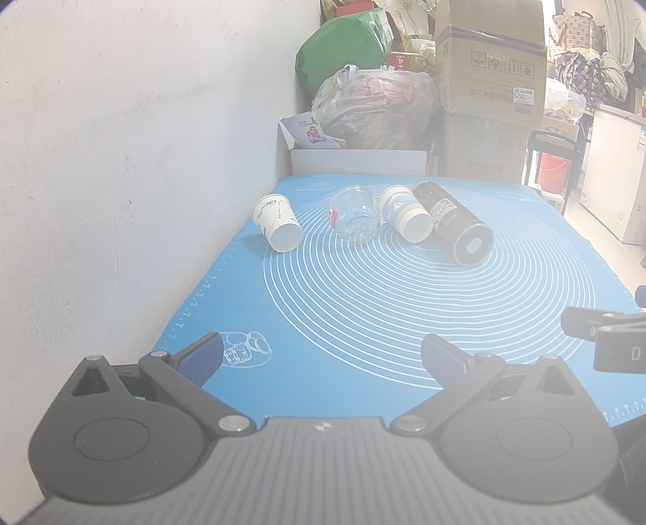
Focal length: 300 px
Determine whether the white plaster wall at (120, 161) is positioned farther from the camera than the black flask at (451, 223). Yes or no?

No

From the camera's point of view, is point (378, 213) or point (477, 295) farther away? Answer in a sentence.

Point (378, 213) is the farther one.

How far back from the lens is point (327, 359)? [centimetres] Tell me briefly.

About 28.0cm from the camera.

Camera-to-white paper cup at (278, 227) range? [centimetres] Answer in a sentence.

It's about 41.9cm away.

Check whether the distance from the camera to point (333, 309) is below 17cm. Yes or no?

No

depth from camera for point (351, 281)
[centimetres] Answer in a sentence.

The depth is 38.2cm.

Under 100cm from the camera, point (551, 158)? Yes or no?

No

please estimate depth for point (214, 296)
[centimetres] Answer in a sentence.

The depth is 37.1cm.

